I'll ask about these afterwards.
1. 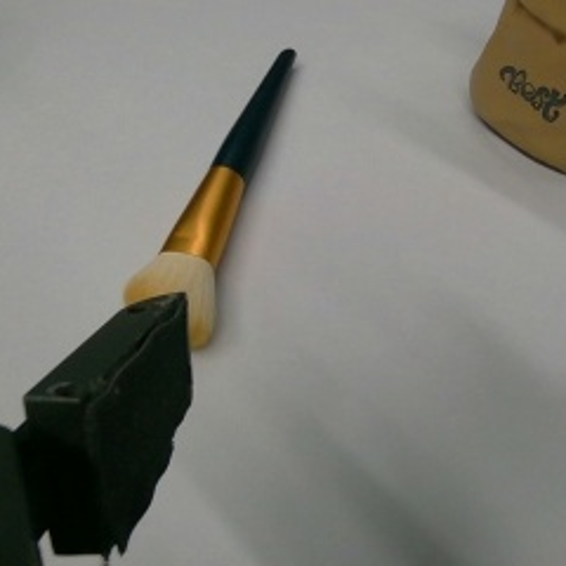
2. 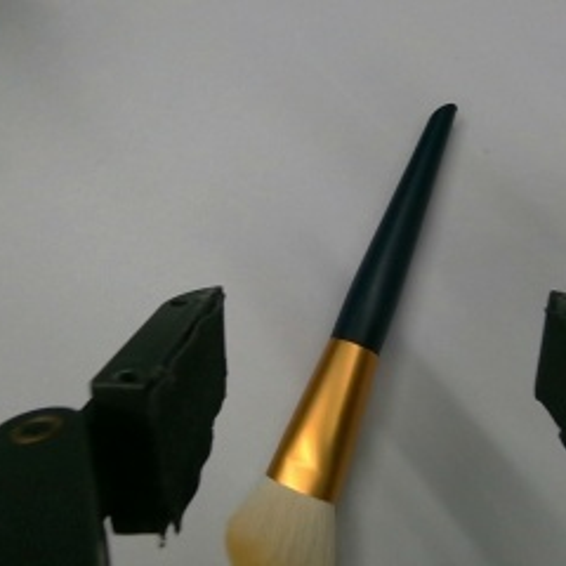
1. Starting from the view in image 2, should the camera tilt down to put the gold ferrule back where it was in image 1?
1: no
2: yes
2: yes
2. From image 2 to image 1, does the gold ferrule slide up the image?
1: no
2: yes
2: yes
